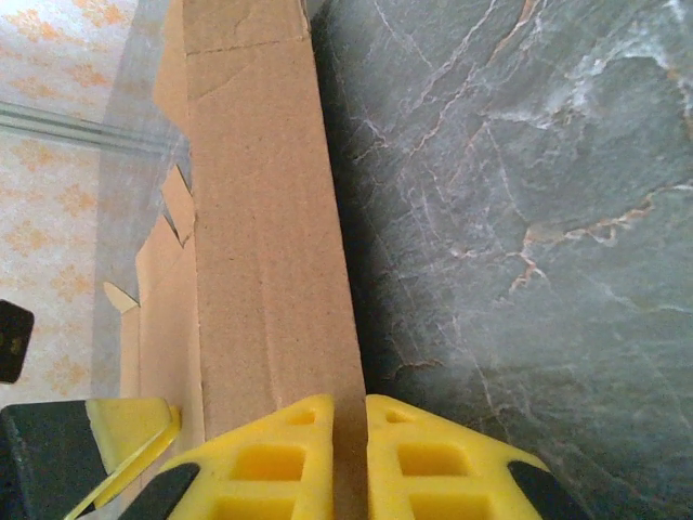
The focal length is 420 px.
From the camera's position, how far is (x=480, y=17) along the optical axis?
0.096 metres

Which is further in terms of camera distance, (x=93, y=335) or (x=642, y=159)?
(x=93, y=335)

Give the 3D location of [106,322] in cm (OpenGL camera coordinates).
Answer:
(-31.3, -8.4, -53.9)

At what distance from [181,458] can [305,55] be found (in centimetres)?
10.8

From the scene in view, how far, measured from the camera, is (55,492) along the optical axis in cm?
18.1

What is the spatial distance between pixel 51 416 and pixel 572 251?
224 mm

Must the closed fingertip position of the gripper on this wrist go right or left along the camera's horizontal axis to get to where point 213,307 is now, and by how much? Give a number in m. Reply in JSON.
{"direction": "left", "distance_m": 0.035}

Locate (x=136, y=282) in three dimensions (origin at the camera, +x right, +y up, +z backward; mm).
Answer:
(-201, -24, -395)

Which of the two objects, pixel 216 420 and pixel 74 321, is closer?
pixel 216 420

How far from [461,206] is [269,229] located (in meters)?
0.049

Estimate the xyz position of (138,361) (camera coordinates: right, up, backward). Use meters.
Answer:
(-0.186, -0.091, -0.367)

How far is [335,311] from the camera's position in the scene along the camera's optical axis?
0.342 feet

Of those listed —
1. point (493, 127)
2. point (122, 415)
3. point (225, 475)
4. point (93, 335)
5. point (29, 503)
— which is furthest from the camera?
point (93, 335)

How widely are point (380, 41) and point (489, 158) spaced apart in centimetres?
5.8

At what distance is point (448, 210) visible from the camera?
3.94 inches

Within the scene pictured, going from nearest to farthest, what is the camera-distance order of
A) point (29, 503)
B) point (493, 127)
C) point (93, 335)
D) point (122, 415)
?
point (493, 127), point (29, 503), point (122, 415), point (93, 335)

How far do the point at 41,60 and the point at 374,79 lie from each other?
65.5cm

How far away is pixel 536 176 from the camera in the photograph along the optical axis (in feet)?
0.272

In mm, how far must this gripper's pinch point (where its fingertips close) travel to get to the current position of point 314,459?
29

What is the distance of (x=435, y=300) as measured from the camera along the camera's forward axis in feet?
0.334

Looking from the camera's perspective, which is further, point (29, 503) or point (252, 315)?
point (29, 503)

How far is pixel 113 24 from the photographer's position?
0.520 meters

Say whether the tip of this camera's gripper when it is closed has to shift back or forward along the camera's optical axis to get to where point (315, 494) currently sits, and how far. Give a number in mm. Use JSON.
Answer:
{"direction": "back", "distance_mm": 37}

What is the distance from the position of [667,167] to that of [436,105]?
0.177ft

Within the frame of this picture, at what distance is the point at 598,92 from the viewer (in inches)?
2.93

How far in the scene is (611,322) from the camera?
7.1 cm

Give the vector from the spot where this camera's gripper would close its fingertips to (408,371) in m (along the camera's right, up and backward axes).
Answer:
(0.014, 0.006, -0.014)
